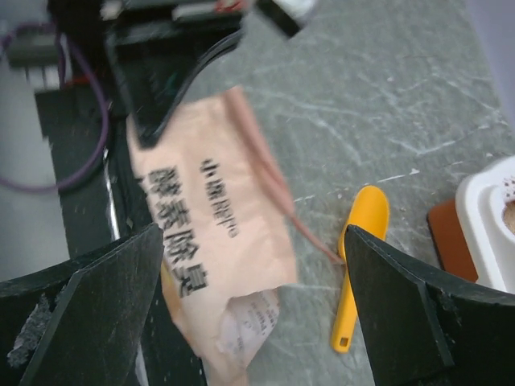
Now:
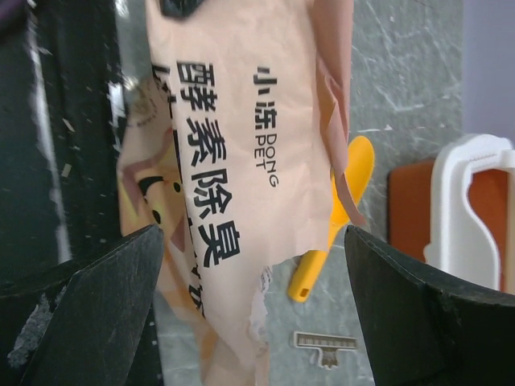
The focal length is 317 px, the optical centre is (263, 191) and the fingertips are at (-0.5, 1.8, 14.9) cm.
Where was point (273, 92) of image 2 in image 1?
[217, 173]
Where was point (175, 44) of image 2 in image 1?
[147, 163]
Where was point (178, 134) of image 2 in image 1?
[152, 214]
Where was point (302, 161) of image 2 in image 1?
[256, 214]
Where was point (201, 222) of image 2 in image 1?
[174, 266]
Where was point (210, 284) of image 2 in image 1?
[185, 309]
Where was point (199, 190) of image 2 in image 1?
[170, 246]
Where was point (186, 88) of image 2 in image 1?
[154, 186]
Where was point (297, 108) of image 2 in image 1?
[239, 179]
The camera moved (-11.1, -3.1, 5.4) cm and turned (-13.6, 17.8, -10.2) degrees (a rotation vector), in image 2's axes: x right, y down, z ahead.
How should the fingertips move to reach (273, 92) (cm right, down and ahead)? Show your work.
Same point in image 1: (217, 173)
Lens distortion: small
Without the rotation = (217, 173) rotated by (13.6, -17.8, 10.2) degrees = (115, 70)
Parallax in x = 115 - 273 = -158 px
Pixels from centre = 115 - 263 = -148 px
Depth = (focal length × move right - pixels from centre × move ahead) / parallax = (317 × (-11.1) - (-148) × 5.4) / (-158) = (-3518.7 - (-799.2)) / (-158) = -2719.5 / (-158) = 17.2 cm
Right of the camera = (x - centre x) × depth / focal length = (273 - 263) × 17.2 / 317 = 0.5 cm
Down from the camera = (y - centre y) × depth / focal length = (92 - 191) × 17.2 / 317 = -5.4 cm
From the fingertips = (right, down, depth) - fingertips = (0.5, -5.4, 17.2) - (-0.5, 1.8, 14.9) = (1.0, -7.2, 2.3) cm
Is that point where the fingertips would close? no
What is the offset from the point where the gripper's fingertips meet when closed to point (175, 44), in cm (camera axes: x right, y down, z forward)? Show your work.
Same point in image 1: (147, 163)
Lens distortion: small
Without the rotation = (147, 163) rotated by (13.6, -17.8, 10.2) degrees = (20, 34)
Parallax in x = 20 - 175 = -155 px
Pixels from centre = 20 - 263 = -243 px
Depth = (focal length × move right - pixels from centre × move ahead) / parallax = (317 × (-11.1) - (-243) × 5.4) / (-155) = (-3518.7 - (-1312.2)) / (-155) = -2206.5 / (-155) = 14.2 cm
Right of the camera = (x - centre x) × depth / focal length = (175 - 263) × 14.2 / 317 = -3.9 cm
Down from the camera = (y - centre y) × depth / focal length = (44 - 191) × 14.2 / 317 = -6.6 cm
From the fingertips = (right, down, depth) - fingertips = (-3.9, -6.6, 14.2) - (-0.5, 1.8, 14.9) = (-3.4, -8.4, -0.7) cm
Is that point where the fingertips would close? no
